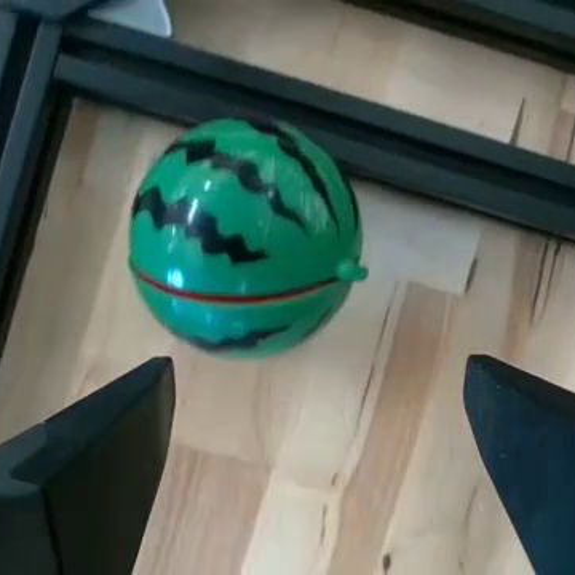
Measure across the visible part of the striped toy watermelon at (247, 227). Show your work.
Physical size ≈ 5.5 cm
Endpoints: (247, 120), (247, 355)
Apparent size = 355 − 120 = 235 px
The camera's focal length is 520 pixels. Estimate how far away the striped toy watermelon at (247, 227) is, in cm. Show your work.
Distance = focal length × physical size ÷ apparent size = 520 × 5.5 ÷ 235 = 12.2 cm
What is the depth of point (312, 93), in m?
0.153
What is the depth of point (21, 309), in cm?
17.2
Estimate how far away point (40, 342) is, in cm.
17.3
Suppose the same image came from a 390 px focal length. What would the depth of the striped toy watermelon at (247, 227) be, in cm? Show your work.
Distance = focal length × physical size ÷ apparent size = 390 × 5.5 ÷ 235 = 9.1 cm
